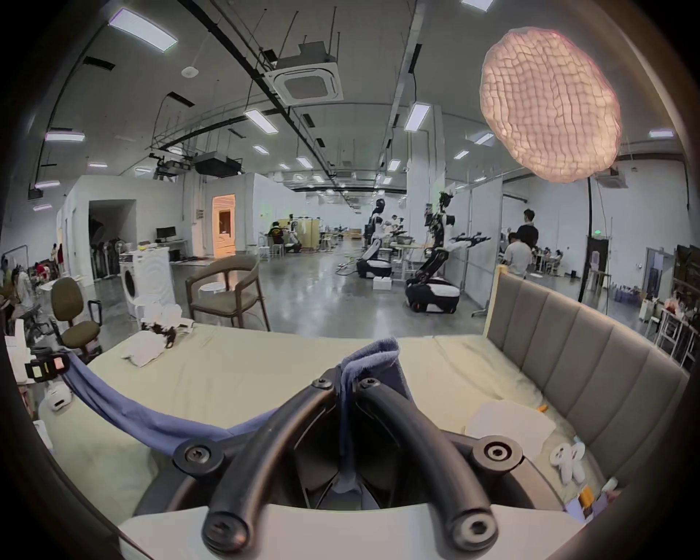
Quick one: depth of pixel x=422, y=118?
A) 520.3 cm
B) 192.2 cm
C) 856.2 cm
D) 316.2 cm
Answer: D) 316.2 cm
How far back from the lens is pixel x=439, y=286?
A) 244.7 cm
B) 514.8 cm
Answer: A) 244.7 cm
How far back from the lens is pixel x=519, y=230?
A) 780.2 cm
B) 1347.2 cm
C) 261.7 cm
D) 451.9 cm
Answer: C) 261.7 cm
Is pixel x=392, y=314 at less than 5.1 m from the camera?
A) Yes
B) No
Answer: A) Yes
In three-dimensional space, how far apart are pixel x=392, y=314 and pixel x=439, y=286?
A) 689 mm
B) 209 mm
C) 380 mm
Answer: A) 689 mm
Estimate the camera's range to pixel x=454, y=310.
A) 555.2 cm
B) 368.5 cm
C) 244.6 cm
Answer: C) 244.6 cm
